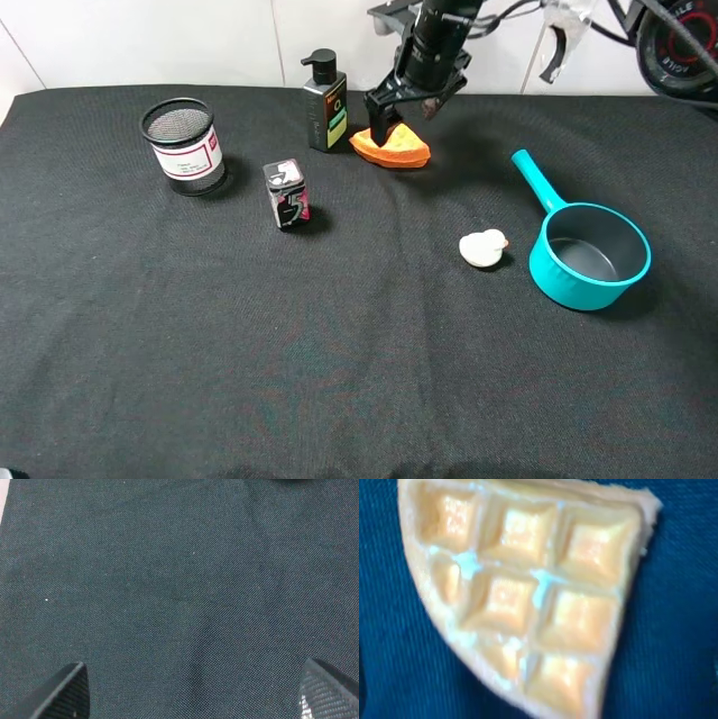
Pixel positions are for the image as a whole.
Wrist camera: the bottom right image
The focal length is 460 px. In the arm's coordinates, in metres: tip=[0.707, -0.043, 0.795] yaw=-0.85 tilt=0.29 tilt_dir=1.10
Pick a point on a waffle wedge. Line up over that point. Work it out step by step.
Waffle wedge: pixel (523, 606)
Going straight down, the gripper lands at: (542, 625)
Gap right in the picture ~ -0.005 m
Gap up in the picture ~ 0.006 m
Picture right, in the arm's axes = (cos(yaw), sin(yaw)) = (cos(-0.85), sin(-0.85)) = (0.660, -0.751)
Picture up, in the arm's axes = (-sin(yaw), cos(yaw)) = (0.751, 0.660)
Move = gap right * picture right + gap up * picture up = -0.005 * (0.660, -0.751) + 0.006 * (0.751, 0.660) = (0.001, 0.008) m
New position = tip + move = (0.707, -0.043) + (0.001, 0.008) = (0.708, -0.035) m
Length of the move = sqrt(0.001**2 + 0.008**2) = 0.008 m
Already lined up (within 0.02 m)? 0.008 < 0.02, so yes
